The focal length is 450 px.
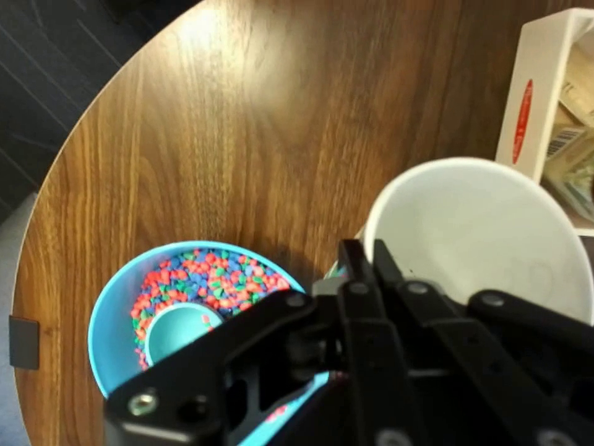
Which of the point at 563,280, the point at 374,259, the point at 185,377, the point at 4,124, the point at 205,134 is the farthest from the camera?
the point at 4,124

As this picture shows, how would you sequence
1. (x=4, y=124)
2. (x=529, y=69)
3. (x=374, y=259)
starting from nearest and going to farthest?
(x=374, y=259)
(x=529, y=69)
(x=4, y=124)

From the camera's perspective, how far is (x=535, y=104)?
0.295m

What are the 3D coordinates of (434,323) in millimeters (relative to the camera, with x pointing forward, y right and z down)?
(106, 32, 23)

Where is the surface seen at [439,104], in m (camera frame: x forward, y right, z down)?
(0.338, 0.104, -0.086)

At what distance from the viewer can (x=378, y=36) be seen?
1.069 feet

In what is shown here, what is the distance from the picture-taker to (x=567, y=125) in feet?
1.052

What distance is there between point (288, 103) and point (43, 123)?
4.538 feet

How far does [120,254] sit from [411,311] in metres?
0.312

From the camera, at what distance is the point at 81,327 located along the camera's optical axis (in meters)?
0.396

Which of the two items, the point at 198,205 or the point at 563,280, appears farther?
the point at 198,205

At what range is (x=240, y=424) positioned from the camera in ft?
0.330

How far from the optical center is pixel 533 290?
187 millimetres

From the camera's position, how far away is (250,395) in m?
0.106

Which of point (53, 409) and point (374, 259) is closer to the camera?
point (374, 259)

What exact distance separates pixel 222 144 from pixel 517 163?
0.689ft

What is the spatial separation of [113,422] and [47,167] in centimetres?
162.1

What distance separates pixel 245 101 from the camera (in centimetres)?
33.9

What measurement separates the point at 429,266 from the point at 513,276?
0.033 meters

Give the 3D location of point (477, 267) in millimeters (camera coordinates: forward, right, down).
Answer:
(201, 78, 19)

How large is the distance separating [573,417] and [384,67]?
29.4 centimetres

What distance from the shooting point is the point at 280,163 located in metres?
0.352

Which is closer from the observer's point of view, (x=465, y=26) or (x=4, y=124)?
(x=465, y=26)
